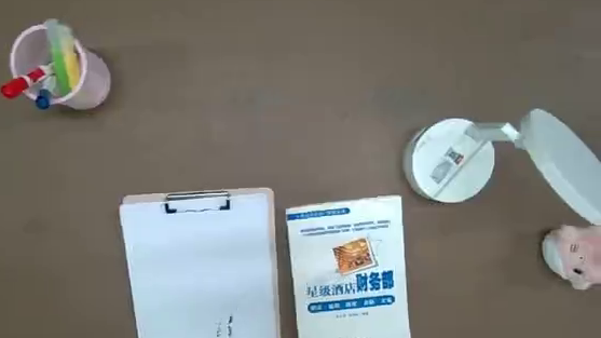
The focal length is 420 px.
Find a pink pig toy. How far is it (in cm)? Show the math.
Pixel: (571, 247)
Opposite edges: (571, 227), (571, 283)
Size in the image = 283 − 227 = 56 px
True size ≈ 8.4 cm
Distance = focal length × true size / size in the image = 420 × 8.4 / 56 = 63.0 cm
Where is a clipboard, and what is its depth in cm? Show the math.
Pixel: (202, 255)
Opposite edges: (131, 292), (277, 283)
Size in the image = √((277 − 131)² + (292 − 283)²) = 146 px
True size ≈ 22.3 cm
Distance = focal length × true size / size in the image = 420 × 22.3 / 146 = 64.2 cm
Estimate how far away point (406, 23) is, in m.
0.582
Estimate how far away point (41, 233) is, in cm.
62.6
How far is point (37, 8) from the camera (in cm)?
57.2
